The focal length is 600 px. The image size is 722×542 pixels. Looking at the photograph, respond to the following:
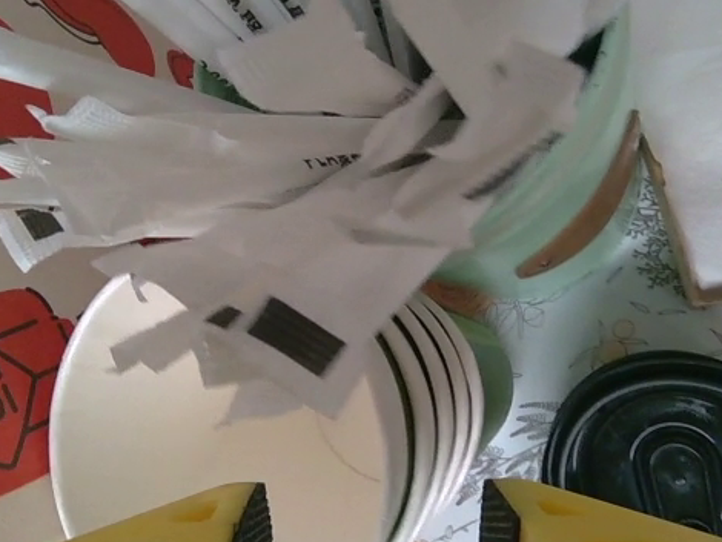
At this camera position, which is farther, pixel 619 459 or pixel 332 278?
pixel 619 459

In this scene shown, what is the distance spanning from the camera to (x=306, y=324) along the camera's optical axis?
63 mm

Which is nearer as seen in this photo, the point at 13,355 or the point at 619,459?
the point at 13,355

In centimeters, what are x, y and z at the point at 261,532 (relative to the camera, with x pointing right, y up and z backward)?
(-1.5, -3.9, -8.9)

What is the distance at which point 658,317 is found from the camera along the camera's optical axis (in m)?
0.245

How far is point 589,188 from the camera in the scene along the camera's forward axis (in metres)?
0.155

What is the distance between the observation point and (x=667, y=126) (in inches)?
8.39

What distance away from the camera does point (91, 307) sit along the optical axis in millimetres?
146

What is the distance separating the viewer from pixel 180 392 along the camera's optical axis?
161 millimetres

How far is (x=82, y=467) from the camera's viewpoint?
0.496 ft

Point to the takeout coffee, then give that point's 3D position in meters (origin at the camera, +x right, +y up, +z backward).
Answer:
(182, 449), at (-0.049, -0.048, -0.162)

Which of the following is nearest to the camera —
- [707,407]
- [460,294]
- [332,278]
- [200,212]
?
[332,278]

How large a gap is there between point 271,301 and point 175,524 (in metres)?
0.033

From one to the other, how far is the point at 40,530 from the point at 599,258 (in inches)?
8.39

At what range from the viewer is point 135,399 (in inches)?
6.22

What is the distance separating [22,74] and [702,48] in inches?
8.44

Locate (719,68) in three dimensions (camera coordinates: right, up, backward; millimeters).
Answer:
(126, 71, -208)

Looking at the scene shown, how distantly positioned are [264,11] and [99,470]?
0.411 feet
